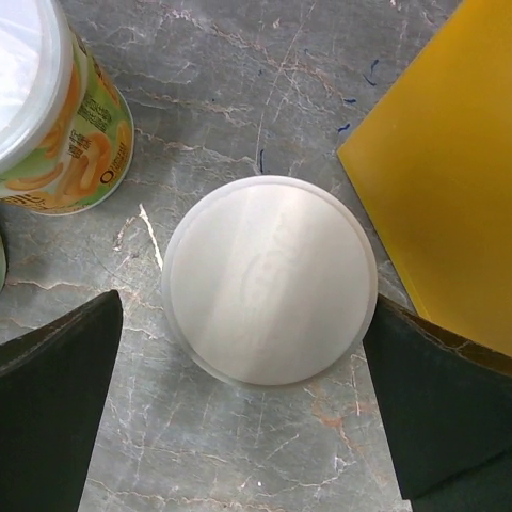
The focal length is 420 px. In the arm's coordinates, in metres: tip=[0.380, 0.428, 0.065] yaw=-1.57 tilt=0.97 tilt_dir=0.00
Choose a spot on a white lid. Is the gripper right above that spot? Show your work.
White lid: at (269, 280)
Going straight down, the gripper lands at: (239, 304)
Offset right in the image ≈ 0.008 m
Offset up in the image ≈ 0.008 m
Image right, in the arm's axes = (cos(yaw), sin(yaw)) = (cos(-1.57), sin(-1.57)) = (0.001, -1.000)
Image up, in the arm's axes = (-sin(yaw), cos(yaw)) = (1.000, 0.001)
Move = offset right · image right + offset up · image up = 0.008 · (0.001, -1.000) + 0.008 · (1.000, 0.001) = (0.008, -0.008) m
Target = tip + move = (0.380, 0.428) + (0.008, -0.008) = (0.388, 0.420) m
Distance to move = √(0.008² + (-0.008)²) = 0.011 m
Lined up (within 0.02 m)? 0.011 < 0.02, so yes
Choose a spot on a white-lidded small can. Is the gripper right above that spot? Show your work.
White-lidded small can: at (15, 117)
Going straight down, the gripper lands at: (239, 304)
Offset right in the image ≈ -0.063 m
Offset up in the image ≈ 0.052 m
Image right, in the arm's axes = (cos(yaw), sin(yaw)) = (cos(-1.57), sin(-1.57)) = (0.001, -1.000)
Image up, in the arm's axes = (-sin(yaw), cos(yaw)) = (1.000, 0.001)
Move = offset right · image right + offset up · image up = -0.063 · (0.001, -1.000) + 0.052 · (1.000, 0.001) = (0.052, 0.063) m
Target = tip + move = (0.380, 0.428) + (0.052, 0.063) = (0.432, 0.491) m
Distance to move = √(0.052² + 0.063²) = 0.082 m
Lined up (within 0.02 m)? 0.082 ≥ 0.02, so no
